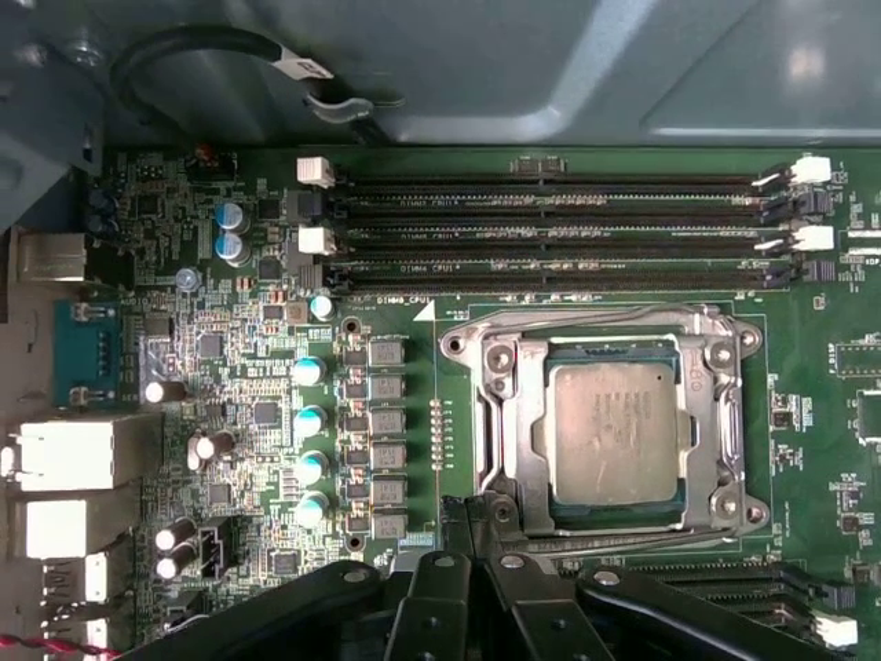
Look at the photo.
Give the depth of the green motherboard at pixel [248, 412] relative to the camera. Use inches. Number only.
6.7
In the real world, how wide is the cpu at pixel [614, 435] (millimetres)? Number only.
40
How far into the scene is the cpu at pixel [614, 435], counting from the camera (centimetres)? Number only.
16.6
